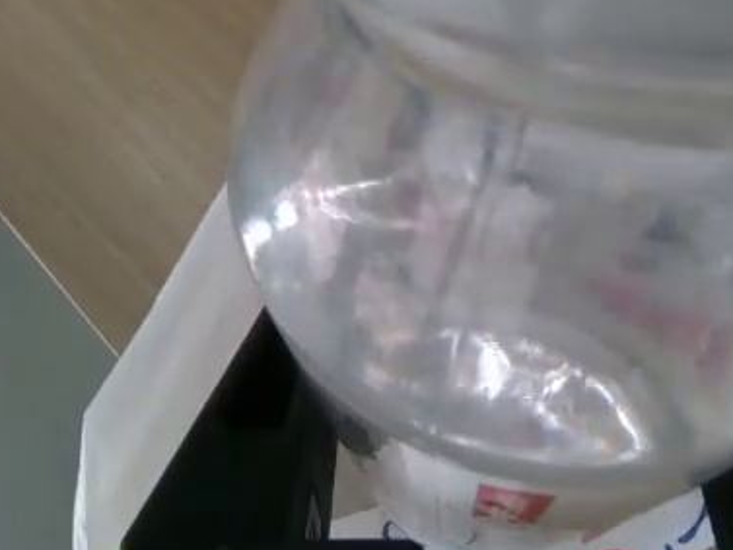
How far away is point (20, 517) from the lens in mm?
986

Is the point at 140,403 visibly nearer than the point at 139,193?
Yes

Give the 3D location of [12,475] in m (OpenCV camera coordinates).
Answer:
(-0.533, 0.304, 1.022)

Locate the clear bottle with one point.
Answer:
(543, 271)

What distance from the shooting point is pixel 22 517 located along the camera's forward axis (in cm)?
98.6

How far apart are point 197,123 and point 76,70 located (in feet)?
0.308

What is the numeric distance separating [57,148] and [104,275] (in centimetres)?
9.6

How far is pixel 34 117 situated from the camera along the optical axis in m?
0.382

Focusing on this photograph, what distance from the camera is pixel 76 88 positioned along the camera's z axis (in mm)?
393

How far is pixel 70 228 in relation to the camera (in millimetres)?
336

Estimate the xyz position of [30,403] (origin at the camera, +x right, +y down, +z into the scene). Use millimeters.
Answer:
(-540, 207, 1086)

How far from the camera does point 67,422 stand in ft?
3.492

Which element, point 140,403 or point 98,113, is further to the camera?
point 98,113

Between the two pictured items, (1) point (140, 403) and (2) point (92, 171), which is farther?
(2) point (92, 171)

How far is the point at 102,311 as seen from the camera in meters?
0.307

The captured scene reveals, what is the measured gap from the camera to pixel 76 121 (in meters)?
0.378

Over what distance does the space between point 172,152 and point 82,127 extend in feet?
0.193

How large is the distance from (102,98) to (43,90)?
0.123ft
